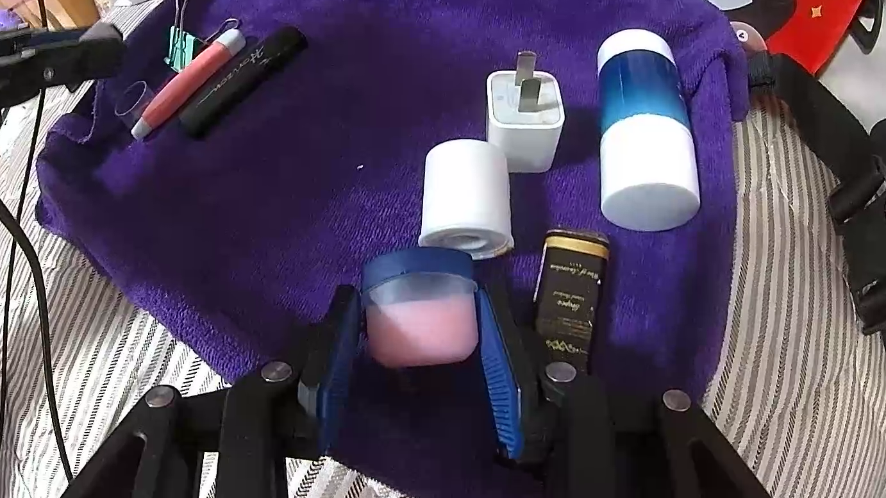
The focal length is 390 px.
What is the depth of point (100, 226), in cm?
12.9
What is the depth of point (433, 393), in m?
0.114
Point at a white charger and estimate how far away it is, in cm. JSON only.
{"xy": [526, 121], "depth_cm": 12.4}
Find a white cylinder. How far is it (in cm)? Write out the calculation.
Position in the image: (465, 191)
Edge pixels: (465, 252), (475, 140)
Span in pixels = √((475 - 465)² + (252 - 140)²) = 112 px
True span ≈ 3.5 cm
Depth = focal length × true span / span in pixels = 390 × 3.5 / 112 = 12.2 cm
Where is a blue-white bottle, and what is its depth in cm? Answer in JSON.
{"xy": [644, 134], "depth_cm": 10.9}
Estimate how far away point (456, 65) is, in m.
0.176
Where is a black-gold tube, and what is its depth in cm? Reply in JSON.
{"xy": [570, 294], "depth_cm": 11.4}
